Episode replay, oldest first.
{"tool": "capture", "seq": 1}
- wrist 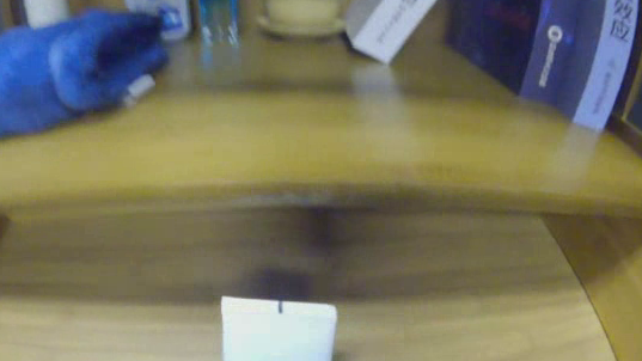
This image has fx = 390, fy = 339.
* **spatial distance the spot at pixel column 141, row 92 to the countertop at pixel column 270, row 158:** 12.0 cm
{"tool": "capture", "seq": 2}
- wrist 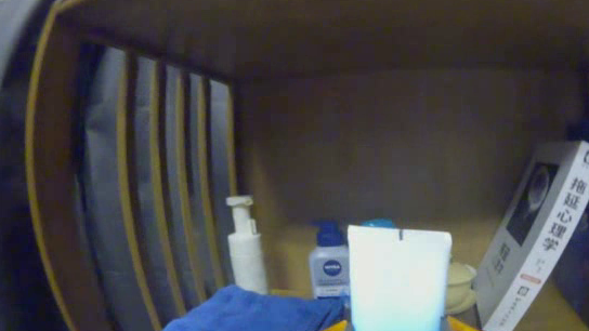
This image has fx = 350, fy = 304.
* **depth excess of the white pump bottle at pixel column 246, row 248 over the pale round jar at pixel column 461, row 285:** 7.5 cm
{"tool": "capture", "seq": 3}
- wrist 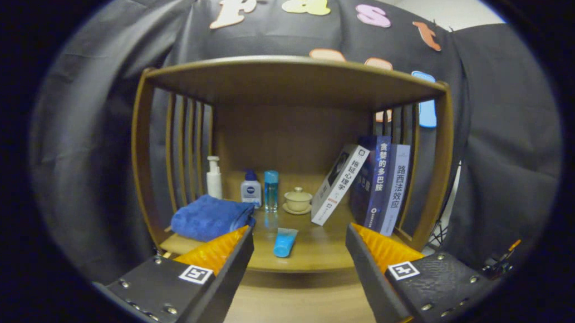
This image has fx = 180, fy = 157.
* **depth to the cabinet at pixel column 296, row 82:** 31.6 cm
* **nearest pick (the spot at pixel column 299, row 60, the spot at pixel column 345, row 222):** the spot at pixel column 299, row 60
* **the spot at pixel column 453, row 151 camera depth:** 63.7 cm
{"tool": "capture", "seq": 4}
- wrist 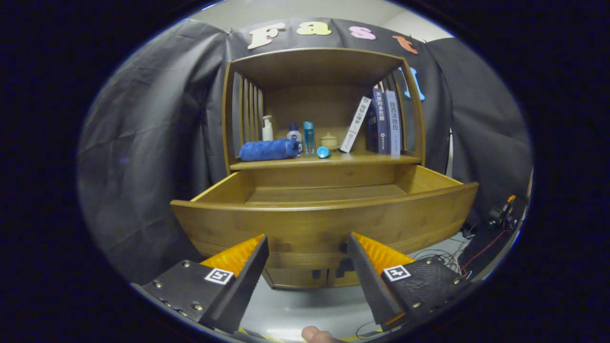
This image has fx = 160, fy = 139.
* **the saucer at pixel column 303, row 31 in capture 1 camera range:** 33.9 cm
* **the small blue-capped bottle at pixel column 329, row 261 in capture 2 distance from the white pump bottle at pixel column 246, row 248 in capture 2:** 10.7 cm
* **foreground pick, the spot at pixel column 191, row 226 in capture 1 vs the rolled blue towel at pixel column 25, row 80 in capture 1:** the rolled blue towel at pixel column 25, row 80 in capture 1
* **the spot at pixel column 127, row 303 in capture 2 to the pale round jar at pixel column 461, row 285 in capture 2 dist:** 61.6 cm
